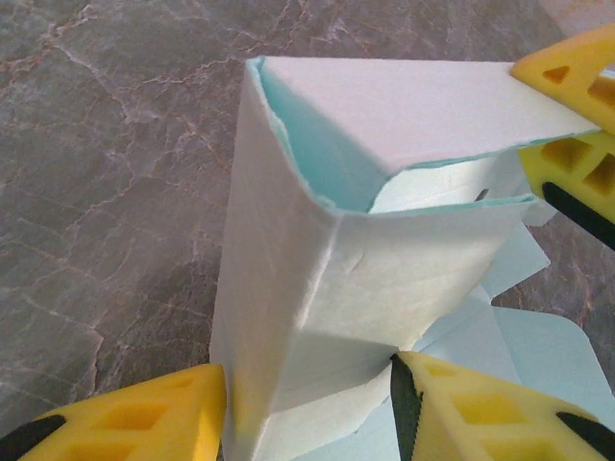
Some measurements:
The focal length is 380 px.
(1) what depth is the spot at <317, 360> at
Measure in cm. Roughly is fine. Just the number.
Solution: 8
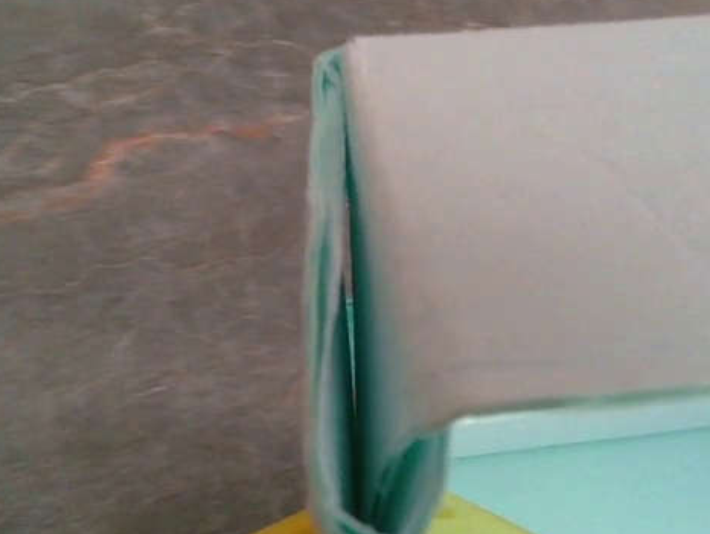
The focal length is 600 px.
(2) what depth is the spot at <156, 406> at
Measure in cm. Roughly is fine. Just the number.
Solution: 20
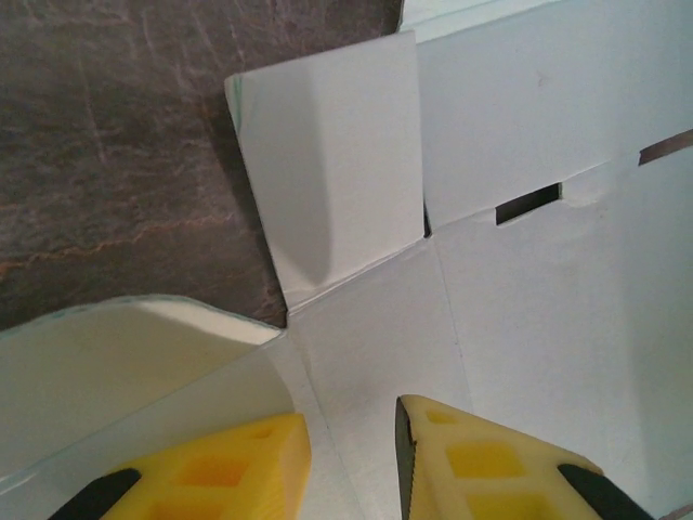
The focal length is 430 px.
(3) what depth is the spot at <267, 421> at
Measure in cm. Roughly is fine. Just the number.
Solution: 8
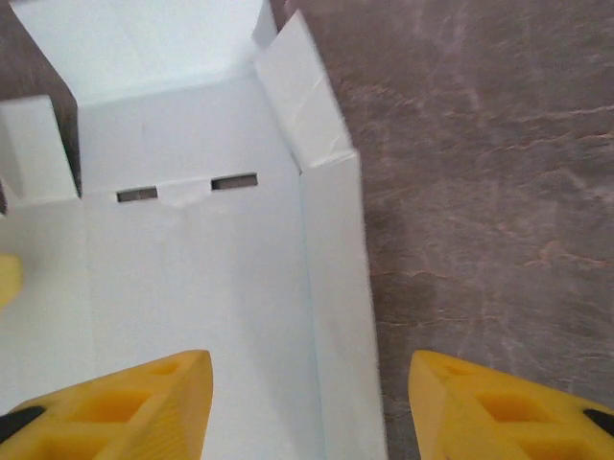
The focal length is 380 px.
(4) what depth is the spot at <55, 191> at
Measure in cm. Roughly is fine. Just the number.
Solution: 17
